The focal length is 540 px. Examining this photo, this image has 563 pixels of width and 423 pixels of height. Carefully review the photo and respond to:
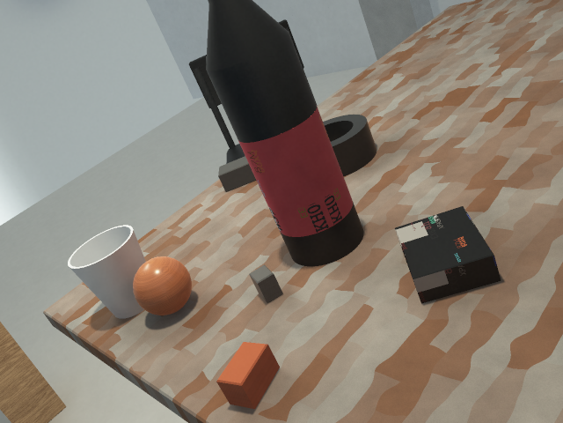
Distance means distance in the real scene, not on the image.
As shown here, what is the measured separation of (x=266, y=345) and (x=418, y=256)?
15.6cm

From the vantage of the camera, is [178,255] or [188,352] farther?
[178,255]

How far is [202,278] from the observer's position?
0.66 metres

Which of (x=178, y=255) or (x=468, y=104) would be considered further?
(x=468, y=104)

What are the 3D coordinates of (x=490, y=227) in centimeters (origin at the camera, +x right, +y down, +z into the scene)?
(20.1, 1.6, 53.0)

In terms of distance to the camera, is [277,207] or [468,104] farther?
[468,104]

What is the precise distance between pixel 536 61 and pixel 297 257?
530 mm

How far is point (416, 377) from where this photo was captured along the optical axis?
0.41 metres

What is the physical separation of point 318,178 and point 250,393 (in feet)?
0.72

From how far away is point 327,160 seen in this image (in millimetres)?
548

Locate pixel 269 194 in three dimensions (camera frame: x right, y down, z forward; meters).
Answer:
(-0.013, -0.018, 0.559)

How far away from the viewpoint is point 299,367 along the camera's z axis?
0.46 metres

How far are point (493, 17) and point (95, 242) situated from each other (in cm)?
93.5

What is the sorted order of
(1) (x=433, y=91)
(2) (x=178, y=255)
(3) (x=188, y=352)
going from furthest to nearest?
(1) (x=433, y=91), (2) (x=178, y=255), (3) (x=188, y=352)

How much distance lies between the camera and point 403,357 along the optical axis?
0.43m

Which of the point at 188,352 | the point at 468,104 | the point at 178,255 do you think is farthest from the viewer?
the point at 468,104

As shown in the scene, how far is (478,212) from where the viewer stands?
0.56 meters

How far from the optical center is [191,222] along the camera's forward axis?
824 millimetres

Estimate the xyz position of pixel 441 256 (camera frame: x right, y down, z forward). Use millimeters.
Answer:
(138, 39, 473)

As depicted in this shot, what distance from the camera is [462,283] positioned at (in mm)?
462

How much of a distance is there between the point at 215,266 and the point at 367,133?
0.932 feet

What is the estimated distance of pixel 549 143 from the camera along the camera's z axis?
62.3 cm

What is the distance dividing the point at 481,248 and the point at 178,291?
313 millimetres
